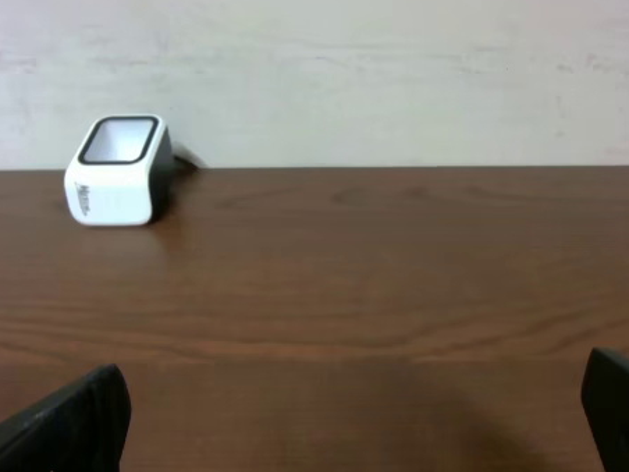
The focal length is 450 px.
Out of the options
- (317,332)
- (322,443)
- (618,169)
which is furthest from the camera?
(618,169)

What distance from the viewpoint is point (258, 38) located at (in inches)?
20.74

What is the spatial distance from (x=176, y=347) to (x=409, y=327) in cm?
17.3

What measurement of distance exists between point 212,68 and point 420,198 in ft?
0.963

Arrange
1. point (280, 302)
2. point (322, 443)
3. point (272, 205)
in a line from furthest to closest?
point (272, 205), point (280, 302), point (322, 443)

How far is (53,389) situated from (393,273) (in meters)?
0.267

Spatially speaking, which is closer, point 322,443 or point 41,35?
point 322,443

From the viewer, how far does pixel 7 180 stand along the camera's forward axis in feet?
1.993

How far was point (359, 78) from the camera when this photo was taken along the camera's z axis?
0.541 metres

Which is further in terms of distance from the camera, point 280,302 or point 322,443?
point 280,302

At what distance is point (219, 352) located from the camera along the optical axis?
32.7cm

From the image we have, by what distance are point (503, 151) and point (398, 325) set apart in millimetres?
343

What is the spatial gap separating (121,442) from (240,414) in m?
0.196

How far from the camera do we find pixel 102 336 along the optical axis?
348mm

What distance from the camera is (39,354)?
33.6 centimetres

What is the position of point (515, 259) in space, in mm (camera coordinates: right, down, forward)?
(186, 22, 405)

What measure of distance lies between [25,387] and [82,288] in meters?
0.106

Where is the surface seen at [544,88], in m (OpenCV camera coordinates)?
(0.280, -0.179, 0.528)

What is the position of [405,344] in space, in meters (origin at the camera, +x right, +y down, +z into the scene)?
(0.067, 0.079, 0.324)

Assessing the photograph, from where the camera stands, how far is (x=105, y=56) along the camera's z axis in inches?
21.76

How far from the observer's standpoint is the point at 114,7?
0.524 meters

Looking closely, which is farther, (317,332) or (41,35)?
(41,35)

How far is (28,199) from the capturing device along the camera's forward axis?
55.3cm
